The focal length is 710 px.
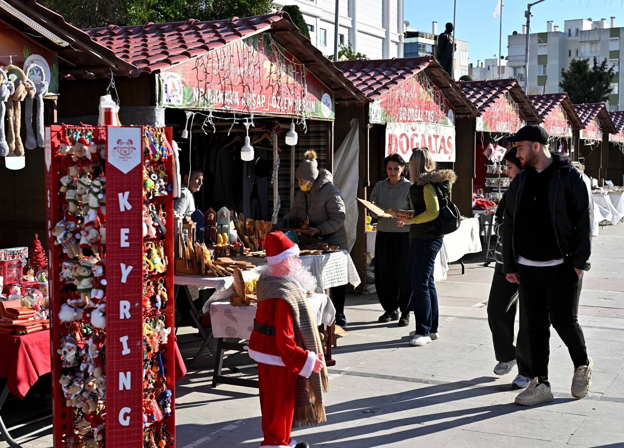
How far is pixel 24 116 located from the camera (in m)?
5.98

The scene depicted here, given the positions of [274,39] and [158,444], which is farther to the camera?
[274,39]

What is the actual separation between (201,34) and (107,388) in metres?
4.61

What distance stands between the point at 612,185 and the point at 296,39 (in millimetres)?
20419

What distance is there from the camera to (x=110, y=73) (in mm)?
5953

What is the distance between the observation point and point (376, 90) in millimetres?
10188

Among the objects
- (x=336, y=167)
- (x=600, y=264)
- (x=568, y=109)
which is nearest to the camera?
(x=336, y=167)

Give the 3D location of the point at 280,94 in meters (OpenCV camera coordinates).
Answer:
(-0.36, -1.47, 8.03)

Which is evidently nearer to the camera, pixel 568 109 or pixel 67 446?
pixel 67 446

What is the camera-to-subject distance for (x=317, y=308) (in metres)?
5.95

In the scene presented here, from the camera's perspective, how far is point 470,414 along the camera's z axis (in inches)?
201

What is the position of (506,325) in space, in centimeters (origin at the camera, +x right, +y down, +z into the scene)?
(161, 84, 586)

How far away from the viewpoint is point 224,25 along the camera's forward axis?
25.0 feet

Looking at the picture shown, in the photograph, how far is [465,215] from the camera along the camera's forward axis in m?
13.4

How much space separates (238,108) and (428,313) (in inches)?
112

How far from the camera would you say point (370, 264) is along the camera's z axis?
12.2 m

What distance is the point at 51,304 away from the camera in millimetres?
3727

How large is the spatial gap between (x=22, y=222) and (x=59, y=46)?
1.99 m

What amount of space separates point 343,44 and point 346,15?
2.37 meters

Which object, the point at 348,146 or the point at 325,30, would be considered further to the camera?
the point at 325,30

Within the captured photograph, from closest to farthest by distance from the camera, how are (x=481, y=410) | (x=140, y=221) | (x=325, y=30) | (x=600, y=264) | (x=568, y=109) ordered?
(x=140, y=221), (x=481, y=410), (x=600, y=264), (x=568, y=109), (x=325, y=30)

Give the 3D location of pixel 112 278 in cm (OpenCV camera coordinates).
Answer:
(-102, 28, 362)

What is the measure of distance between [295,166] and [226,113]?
129 centimetres
